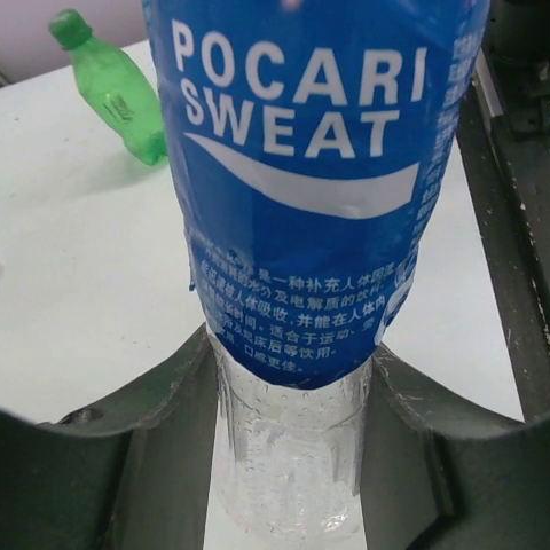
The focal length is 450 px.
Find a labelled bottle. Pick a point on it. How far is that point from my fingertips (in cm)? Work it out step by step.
Where the fingertips would meet: pixel (287, 331), depth ≈ 14.9 cm
Labelled bottle: pixel (114, 86), depth ≈ 41.6 cm
Forward = object depth - fingertip depth = 41.6 - 14.9 = 26.7 cm
Right of the fingertips ≈ -16.5 cm
Down from the fingertips ≈ -19.7 cm
Straight-line distance = √(forward² + right² + down²) = √(26.7² + (-16.5)² + (-19.7)²) = 37.1 cm
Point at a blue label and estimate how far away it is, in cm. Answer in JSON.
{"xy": [309, 114], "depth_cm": 6.1}
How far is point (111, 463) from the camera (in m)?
0.055
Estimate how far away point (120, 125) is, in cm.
44.6
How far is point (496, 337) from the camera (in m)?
0.305
